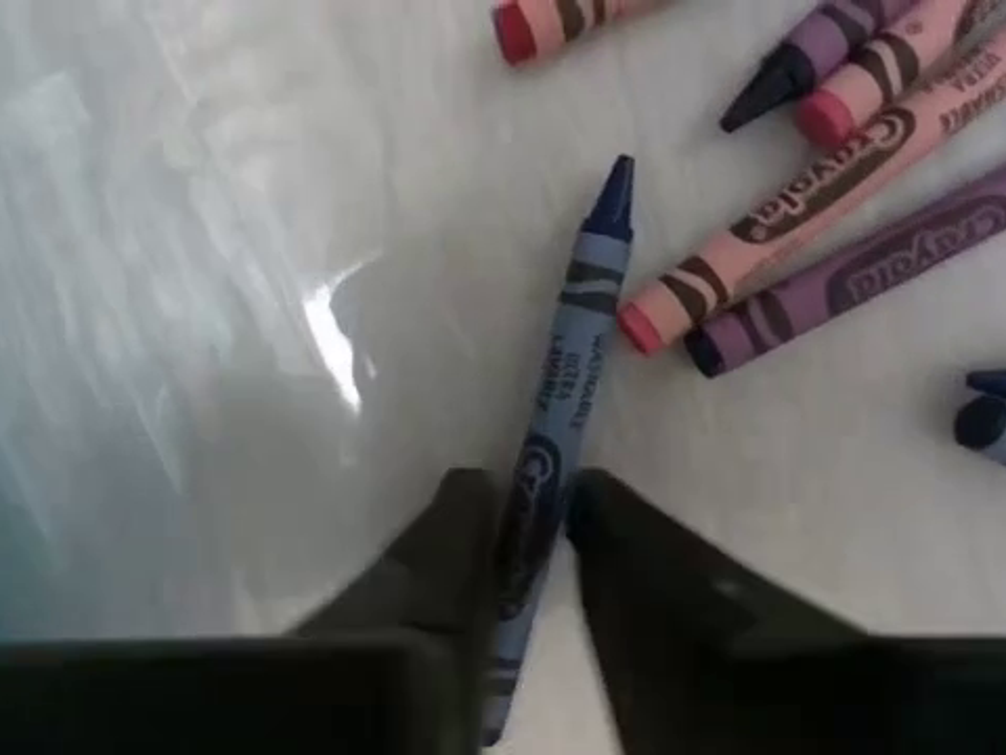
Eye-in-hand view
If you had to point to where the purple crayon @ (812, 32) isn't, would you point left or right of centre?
left
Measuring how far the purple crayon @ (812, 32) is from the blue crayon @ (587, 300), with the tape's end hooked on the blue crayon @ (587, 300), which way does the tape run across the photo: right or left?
right
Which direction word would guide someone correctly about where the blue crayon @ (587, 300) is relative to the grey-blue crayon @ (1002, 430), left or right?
left
